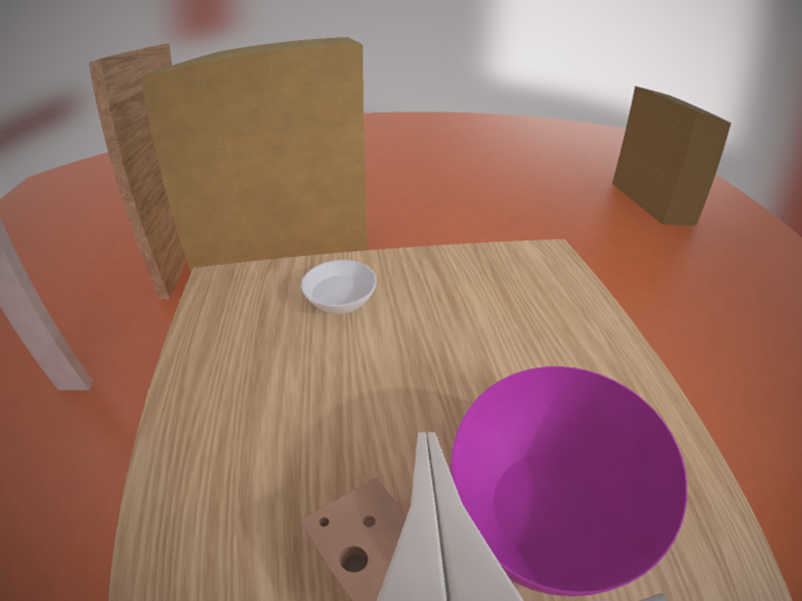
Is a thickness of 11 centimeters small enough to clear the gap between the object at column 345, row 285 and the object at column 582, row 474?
yes
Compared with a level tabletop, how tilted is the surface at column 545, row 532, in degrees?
0°
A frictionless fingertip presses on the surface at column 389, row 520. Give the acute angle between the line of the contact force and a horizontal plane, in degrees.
90°
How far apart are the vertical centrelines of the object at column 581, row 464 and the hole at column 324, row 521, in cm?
16 centimeters
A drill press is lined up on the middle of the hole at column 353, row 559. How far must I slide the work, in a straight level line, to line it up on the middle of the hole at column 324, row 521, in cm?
3 centimeters
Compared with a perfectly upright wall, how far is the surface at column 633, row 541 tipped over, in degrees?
35°
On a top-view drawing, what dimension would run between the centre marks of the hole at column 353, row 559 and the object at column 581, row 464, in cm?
15 centimeters
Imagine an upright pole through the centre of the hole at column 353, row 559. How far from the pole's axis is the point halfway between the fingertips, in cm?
4 centimeters
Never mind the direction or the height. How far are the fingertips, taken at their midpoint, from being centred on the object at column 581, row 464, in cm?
11 centimeters
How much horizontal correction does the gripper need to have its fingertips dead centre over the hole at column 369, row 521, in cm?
3 centimeters
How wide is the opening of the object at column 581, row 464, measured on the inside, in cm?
16 centimeters
